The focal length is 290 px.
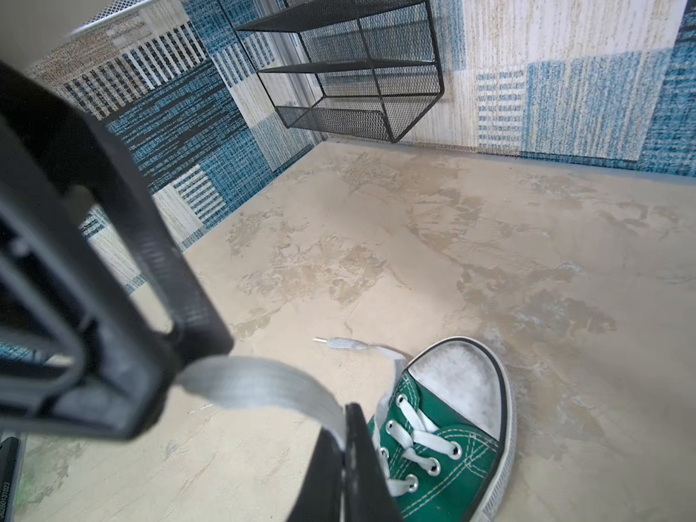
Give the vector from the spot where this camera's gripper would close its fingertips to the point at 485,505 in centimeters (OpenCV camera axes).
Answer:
(8.6, 8.9, 8.5)

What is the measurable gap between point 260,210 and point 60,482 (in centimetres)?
45.1

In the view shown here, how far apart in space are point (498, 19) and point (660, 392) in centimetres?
40.0

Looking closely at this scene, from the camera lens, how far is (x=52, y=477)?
1.114ft

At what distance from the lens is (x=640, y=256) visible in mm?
266

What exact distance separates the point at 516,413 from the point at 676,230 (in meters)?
0.223

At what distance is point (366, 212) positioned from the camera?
0.461 meters

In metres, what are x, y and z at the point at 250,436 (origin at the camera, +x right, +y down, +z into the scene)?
(-0.095, 0.160, 0.287)

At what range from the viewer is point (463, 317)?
28.9 centimetres

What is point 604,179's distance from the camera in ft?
1.106

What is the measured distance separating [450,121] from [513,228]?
24.4 cm

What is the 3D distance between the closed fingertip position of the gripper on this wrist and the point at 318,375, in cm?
21.9

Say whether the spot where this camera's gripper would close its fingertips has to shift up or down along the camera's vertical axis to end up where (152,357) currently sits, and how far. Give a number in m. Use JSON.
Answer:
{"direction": "up", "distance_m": 0.034}

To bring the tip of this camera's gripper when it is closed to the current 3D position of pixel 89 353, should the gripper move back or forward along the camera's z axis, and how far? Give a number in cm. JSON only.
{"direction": "back", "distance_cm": 4.6}

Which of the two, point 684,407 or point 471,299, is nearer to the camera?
point 684,407

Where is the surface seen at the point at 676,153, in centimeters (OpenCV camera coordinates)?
(35.7, -11.0, 32.3)

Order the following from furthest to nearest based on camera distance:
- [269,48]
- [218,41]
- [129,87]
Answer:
[269,48] > [218,41] > [129,87]

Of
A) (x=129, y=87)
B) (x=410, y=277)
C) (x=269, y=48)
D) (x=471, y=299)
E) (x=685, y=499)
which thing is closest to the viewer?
(x=685, y=499)

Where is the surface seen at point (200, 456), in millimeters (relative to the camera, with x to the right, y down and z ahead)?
(-146, 182, 291)

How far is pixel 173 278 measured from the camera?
78 millimetres

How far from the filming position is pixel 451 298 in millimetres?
307

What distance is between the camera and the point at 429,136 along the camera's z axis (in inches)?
21.36

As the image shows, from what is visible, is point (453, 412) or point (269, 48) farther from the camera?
point (269, 48)

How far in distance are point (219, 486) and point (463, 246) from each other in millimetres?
335

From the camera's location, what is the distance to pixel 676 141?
318 mm

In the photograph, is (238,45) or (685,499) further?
(238,45)

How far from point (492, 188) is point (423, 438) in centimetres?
31.6
